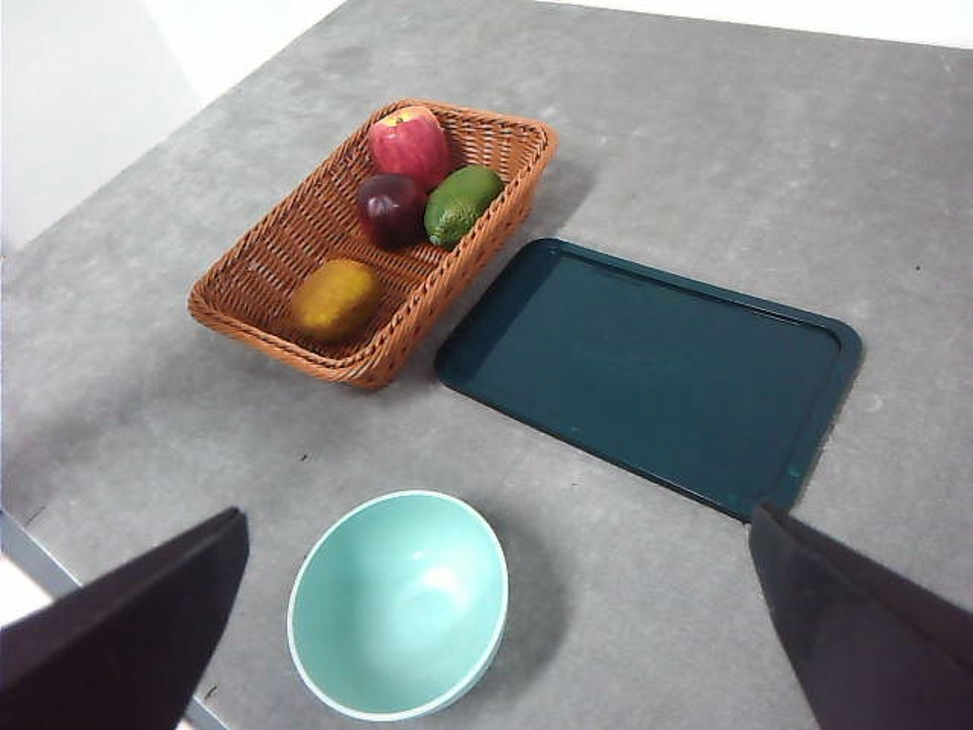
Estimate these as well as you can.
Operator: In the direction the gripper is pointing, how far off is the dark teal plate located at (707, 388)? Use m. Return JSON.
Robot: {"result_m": 0.316}
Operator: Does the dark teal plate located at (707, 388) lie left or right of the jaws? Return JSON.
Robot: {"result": "right"}
